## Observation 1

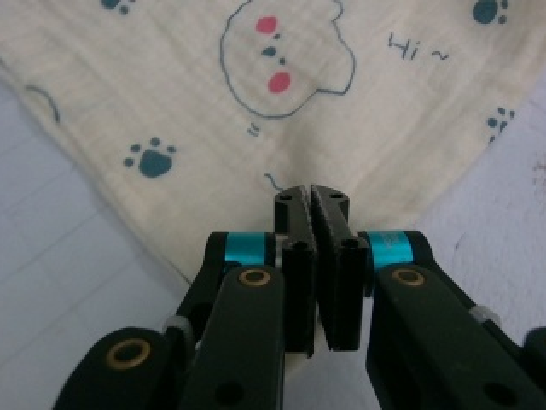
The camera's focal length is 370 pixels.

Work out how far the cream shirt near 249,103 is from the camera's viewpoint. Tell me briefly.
5.3 inches or so.

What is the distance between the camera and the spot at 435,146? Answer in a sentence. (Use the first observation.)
That's 5.1 inches.

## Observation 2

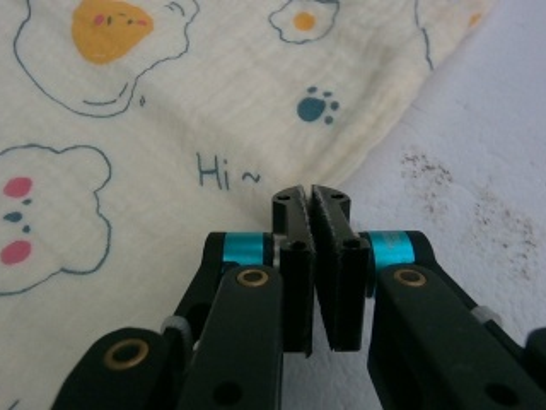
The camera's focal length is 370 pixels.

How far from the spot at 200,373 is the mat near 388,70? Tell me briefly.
Just about 5.2 inches.

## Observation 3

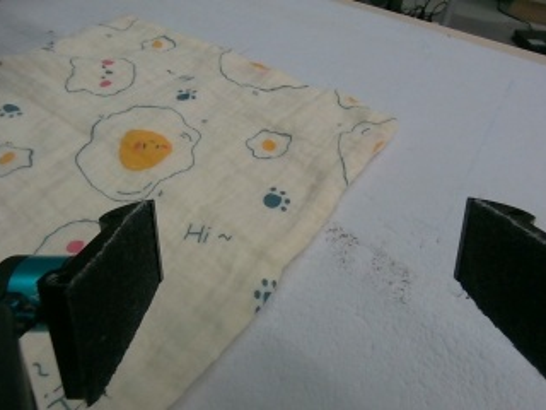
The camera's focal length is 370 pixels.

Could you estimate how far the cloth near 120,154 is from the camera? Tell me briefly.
Somewhere near 9.0 inches.

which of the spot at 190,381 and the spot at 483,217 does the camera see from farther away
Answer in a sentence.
The spot at 190,381 lies farther out.

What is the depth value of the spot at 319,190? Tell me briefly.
8.5 inches.

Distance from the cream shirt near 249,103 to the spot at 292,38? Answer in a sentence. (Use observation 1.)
They're about 1.4 inches apart.

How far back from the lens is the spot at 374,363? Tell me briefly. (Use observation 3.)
Roughly 6.0 inches from the viewpoint.

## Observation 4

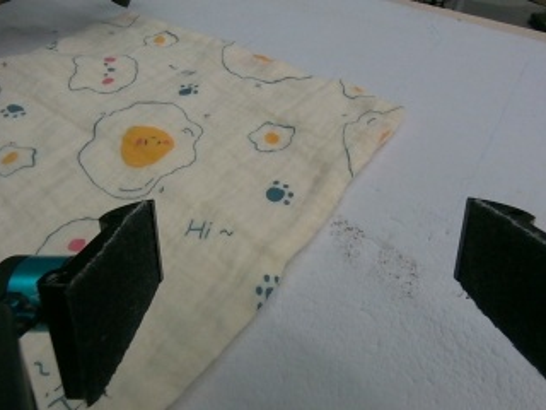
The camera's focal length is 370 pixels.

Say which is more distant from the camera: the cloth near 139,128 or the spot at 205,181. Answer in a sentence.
The cloth near 139,128 lies farther out.

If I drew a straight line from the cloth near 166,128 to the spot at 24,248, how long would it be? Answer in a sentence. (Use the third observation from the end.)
I'd say 2.3 inches.

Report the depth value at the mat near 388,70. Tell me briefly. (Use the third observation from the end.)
About 5.7 inches from the camera.

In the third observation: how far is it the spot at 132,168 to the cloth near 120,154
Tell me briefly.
Around 0.6 inches.

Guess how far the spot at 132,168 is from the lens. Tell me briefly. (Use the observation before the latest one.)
Somewhere near 8.7 inches.

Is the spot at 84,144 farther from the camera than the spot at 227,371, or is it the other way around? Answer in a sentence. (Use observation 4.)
I'd go with the spot at 84,144.

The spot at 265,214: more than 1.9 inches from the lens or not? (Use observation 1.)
yes

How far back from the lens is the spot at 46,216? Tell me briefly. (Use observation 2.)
Depth: 4.5 inches.

